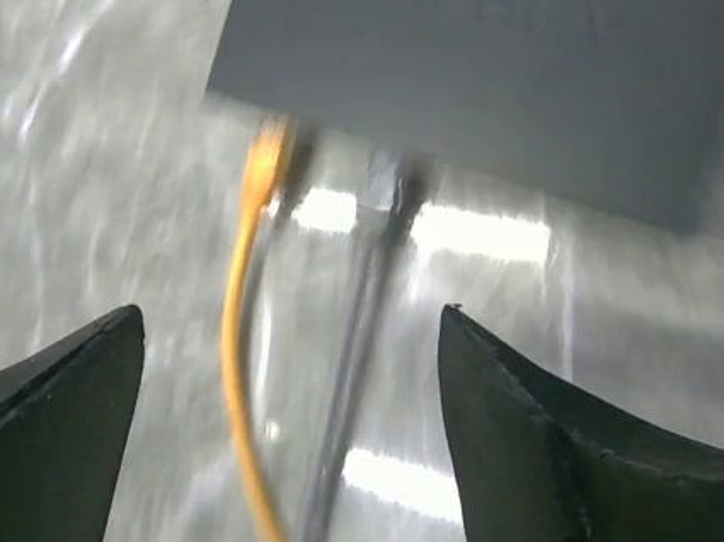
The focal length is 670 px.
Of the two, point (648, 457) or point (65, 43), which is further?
point (65, 43)

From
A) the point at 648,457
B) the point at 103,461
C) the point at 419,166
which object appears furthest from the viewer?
the point at 419,166

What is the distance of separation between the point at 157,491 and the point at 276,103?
168 mm

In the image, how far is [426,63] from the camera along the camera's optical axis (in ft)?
0.69

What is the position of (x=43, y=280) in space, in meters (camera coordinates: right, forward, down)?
(-0.149, 0.302, 0.004)

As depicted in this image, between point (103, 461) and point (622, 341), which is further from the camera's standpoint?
point (622, 341)

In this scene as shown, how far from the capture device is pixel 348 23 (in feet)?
0.72

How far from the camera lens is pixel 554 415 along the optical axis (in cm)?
9.0

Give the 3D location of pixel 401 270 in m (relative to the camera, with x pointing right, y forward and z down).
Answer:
(0.013, 0.235, -0.001)

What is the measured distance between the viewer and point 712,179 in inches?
7.82

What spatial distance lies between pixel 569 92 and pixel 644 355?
0.265 feet

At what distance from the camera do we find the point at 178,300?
0.892ft

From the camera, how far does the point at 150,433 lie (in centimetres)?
27.9

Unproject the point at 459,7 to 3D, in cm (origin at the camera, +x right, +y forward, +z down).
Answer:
(3.0, 20.5, -8.1)

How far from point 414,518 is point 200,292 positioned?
0.385ft

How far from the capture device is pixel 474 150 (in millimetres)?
205

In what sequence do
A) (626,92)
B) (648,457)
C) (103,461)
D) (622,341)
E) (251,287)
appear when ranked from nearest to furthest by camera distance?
(648,457), (103,461), (626,92), (622,341), (251,287)

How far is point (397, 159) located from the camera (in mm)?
223

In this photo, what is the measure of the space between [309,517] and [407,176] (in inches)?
5.11

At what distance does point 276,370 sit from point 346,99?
0.10m

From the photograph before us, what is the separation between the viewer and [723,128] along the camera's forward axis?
0.20m

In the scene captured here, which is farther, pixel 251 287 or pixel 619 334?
pixel 251 287
